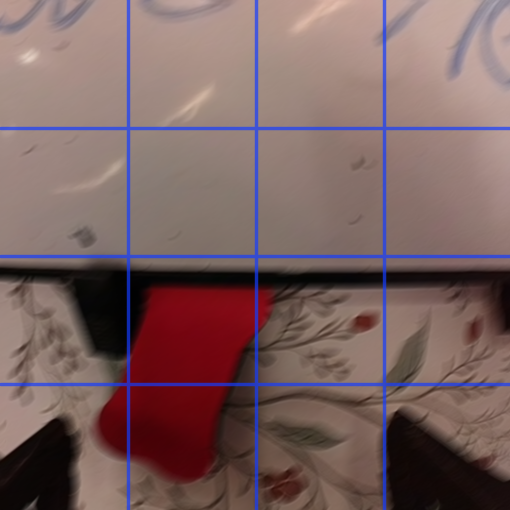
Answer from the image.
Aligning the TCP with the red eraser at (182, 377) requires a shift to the left.
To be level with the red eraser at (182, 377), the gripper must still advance 0.013 metres.
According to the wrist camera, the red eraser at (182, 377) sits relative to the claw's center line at 0.012 metres up.
